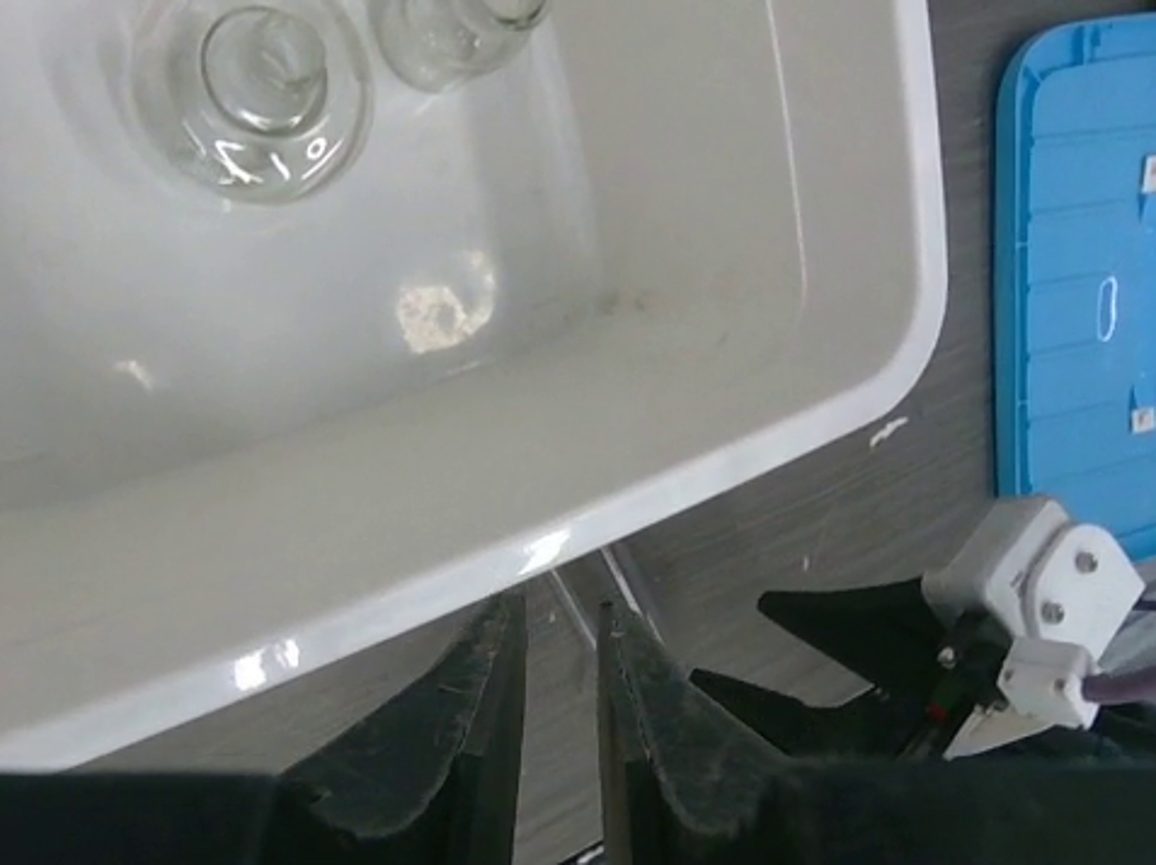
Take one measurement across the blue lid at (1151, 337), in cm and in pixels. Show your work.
Physical size ≈ 34.4 cm
Opposite edges: (1151, 15), (1151, 556)
Size in pixels = 556 - 15 = 541 px
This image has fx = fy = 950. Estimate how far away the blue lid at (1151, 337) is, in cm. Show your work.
Depth = focal length * physical size / size in pixels = 950 * 34.4 / 541 = 60.4 cm
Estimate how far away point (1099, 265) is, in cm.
58.1
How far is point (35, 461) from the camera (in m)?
0.344
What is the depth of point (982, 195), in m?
0.549
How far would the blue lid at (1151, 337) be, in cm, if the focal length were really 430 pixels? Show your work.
Depth = focal length * physical size / size in pixels = 430 * 34.4 / 541 = 27.3 cm
